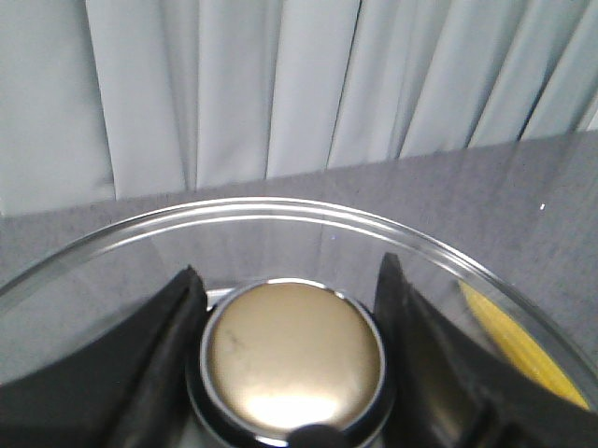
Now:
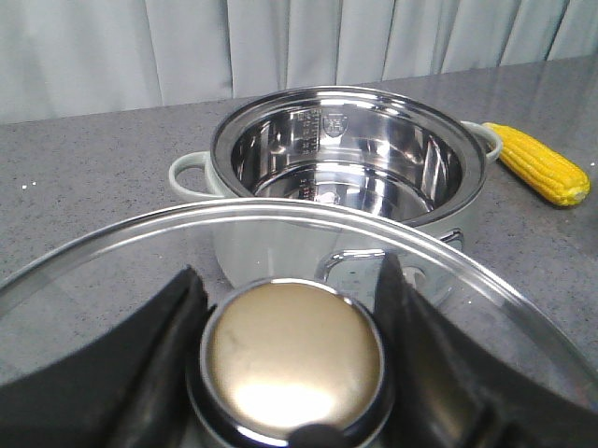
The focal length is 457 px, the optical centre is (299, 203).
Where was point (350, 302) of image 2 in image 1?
moved
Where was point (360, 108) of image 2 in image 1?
hidden
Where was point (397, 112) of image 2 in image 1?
hidden
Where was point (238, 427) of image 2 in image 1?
moved
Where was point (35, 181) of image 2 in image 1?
out of view
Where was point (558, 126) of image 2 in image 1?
[555, 251]
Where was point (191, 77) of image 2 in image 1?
[44, 174]
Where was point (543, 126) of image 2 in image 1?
[537, 251]
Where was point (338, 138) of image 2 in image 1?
hidden
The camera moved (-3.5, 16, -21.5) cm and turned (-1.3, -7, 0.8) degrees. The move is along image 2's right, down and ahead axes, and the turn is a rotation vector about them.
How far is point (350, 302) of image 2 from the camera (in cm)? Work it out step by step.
Same point in image 1: it moved, so can't triangulate
Depth: about 10.4 cm
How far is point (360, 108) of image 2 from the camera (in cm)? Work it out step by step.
Same point in image 1: hidden, so can't triangulate
Depth: about 48.7 cm
